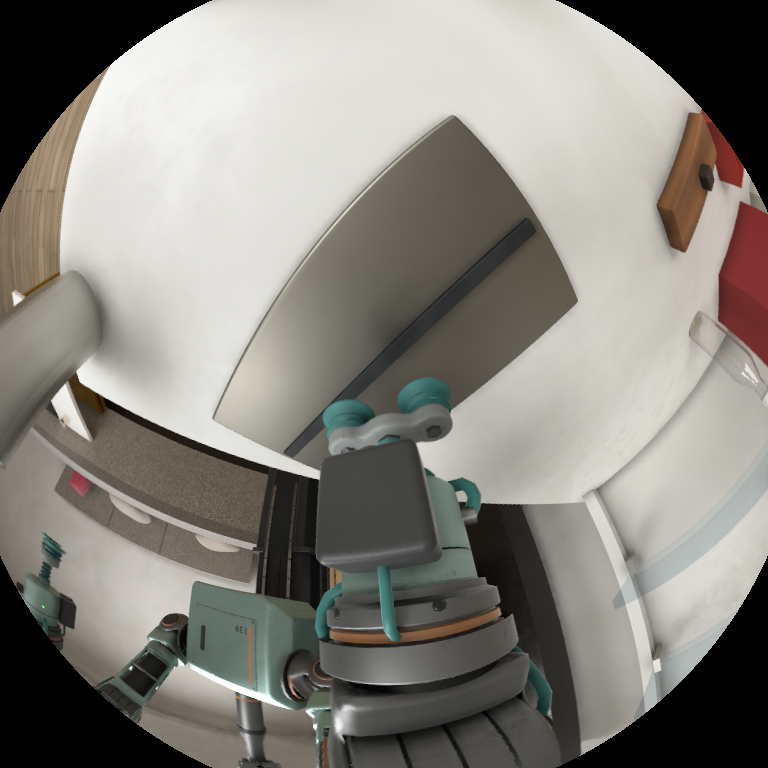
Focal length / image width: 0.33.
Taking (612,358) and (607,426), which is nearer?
(612,358)

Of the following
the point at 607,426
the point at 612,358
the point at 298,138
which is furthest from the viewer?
the point at 607,426

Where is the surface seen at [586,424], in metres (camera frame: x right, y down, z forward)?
(0.317, 0.063, 0.305)

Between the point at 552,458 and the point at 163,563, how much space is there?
331.0cm

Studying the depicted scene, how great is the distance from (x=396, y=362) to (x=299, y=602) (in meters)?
0.611

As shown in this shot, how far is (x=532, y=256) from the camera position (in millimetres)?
145

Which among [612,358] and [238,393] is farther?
[612,358]

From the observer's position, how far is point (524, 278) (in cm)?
15.6

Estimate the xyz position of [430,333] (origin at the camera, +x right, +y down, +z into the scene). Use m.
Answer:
(0.034, -0.037, 0.180)

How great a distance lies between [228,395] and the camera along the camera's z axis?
0.645ft

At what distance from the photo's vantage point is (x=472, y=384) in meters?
0.215

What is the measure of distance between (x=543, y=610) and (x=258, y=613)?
0.885 m

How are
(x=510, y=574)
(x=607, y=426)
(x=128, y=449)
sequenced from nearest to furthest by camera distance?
1. (x=607, y=426)
2. (x=510, y=574)
3. (x=128, y=449)

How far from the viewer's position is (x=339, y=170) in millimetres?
111

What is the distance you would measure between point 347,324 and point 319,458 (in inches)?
6.26

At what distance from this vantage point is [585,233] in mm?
136

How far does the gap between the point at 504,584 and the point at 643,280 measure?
96.0 cm

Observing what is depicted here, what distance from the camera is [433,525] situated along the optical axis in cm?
5.4

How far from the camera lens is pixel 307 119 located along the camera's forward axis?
0.085 m

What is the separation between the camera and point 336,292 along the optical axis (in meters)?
0.154

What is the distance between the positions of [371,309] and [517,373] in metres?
0.155

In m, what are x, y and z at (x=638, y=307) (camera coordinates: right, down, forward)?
(0.299, -0.090, 0.180)

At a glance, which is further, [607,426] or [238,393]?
[607,426]
